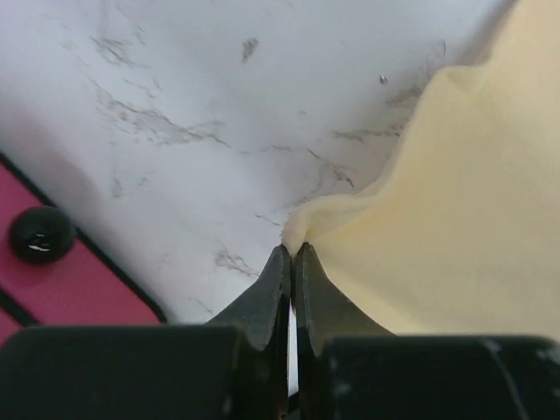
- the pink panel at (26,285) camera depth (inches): 7.9
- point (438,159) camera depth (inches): 6.8
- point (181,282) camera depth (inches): 9.6
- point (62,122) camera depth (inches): 8.8
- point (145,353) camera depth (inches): 1.3
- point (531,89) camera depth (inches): 6.1
